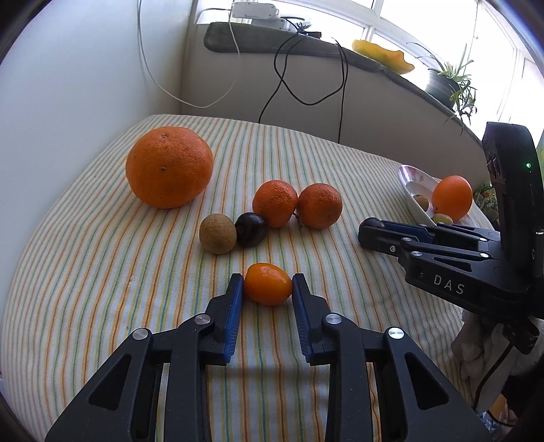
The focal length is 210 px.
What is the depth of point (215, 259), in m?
0.131
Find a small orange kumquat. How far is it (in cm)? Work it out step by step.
Pixel: (268, 284)
Opposite edges: (244, 284), (292, 284)
Span in pixels = 292 − 244 = 48 px
Actual span ≈ 2.6 cm
Depth = focal length × actual span ÷ span in pixels = 210 × 2.6 ÷ 48 = 11.4 cm
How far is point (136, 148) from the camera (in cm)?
12.4
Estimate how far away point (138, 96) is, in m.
0.236
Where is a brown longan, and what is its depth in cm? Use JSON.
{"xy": [218, 233], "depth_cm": 12.4}
